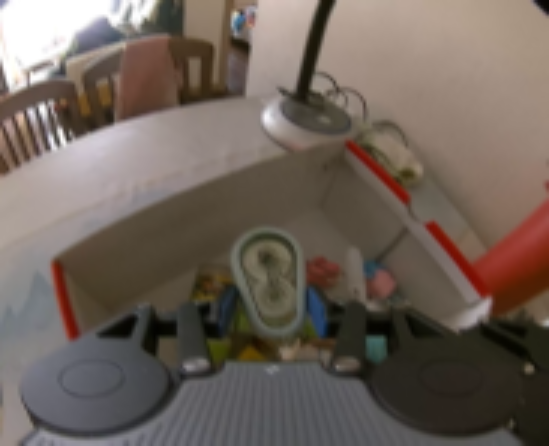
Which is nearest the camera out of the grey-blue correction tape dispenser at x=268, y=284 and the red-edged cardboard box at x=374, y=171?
grey-blue correction tape dispenser
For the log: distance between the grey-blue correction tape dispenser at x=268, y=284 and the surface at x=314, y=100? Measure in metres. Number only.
0.393
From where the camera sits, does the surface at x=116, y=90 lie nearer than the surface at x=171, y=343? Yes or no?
no
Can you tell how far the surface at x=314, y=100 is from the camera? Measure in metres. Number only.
0.423
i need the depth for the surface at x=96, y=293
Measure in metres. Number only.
0.173
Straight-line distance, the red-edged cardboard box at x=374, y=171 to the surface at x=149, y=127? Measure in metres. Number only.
0.356
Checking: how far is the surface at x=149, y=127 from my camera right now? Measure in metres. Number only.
0.373
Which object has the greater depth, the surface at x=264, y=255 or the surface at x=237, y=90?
surface at x=237, y=90
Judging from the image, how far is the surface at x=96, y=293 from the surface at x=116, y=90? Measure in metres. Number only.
0.773
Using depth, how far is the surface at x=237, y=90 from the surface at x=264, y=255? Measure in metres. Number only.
2.210
